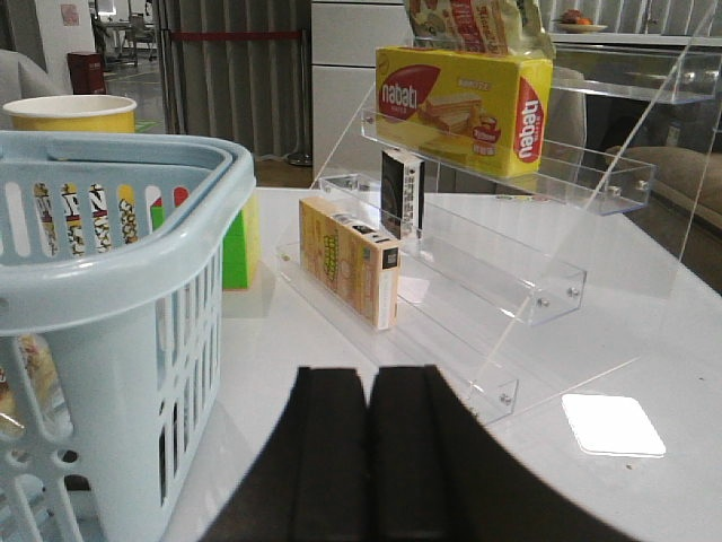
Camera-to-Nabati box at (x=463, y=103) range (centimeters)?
47.4 centimetres
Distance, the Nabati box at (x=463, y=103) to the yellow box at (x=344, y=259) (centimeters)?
17.3 centimetres
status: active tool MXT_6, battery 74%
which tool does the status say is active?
The active tool is MXT_6.
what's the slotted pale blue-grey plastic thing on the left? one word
Basket
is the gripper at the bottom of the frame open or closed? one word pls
Closed
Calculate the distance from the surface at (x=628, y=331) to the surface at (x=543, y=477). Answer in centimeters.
22.5 centimetres
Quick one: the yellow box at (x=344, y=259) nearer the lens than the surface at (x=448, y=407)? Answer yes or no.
No
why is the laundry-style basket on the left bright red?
It isn't red, the basket on the left is a pale grey-blue.
